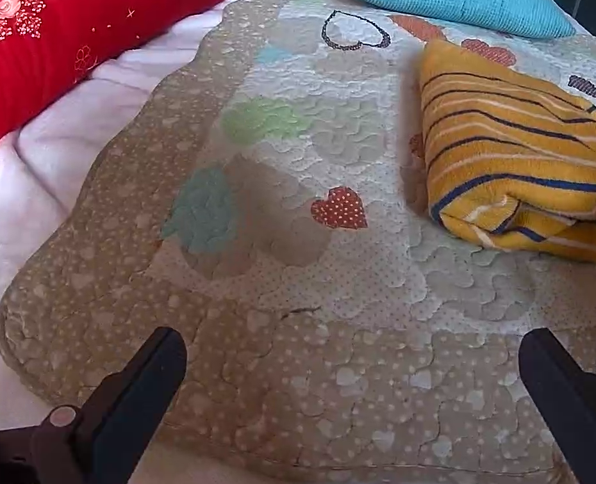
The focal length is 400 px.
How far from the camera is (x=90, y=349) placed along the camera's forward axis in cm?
20.4

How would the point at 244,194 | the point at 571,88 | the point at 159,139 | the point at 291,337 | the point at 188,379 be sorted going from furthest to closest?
the point at 571,88 → the point at 159,139 → the point at 244,194 → the point at 291,337 → the point at 188,379

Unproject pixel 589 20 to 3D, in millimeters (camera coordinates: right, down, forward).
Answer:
(2324, -1808, 2163)

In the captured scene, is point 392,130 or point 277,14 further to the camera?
point 277,14

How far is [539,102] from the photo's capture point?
0.283 meters

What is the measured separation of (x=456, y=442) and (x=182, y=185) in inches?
10.51

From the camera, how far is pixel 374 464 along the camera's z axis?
0.552 ft

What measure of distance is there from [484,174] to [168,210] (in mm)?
226

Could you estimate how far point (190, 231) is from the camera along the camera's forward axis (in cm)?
27.7

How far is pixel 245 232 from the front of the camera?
0.277 meters

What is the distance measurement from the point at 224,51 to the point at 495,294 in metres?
0.448

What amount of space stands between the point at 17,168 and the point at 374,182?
0.353m

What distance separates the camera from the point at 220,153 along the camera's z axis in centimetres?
33.6

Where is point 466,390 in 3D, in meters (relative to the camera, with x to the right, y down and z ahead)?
(0.089, 0.083, 0.190)

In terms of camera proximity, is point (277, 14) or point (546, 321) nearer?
point (546, 321)

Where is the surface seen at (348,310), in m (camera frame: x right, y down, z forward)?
(0.030, 0.041, 0.233)

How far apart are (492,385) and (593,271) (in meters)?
0.136

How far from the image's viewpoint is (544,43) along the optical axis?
568 mm

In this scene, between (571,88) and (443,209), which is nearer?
(443,209)

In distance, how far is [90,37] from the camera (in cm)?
40.9

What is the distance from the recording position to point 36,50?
0.350 m

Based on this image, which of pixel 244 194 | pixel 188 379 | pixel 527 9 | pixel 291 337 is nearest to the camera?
pixel 188 379

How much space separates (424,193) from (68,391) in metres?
0.285
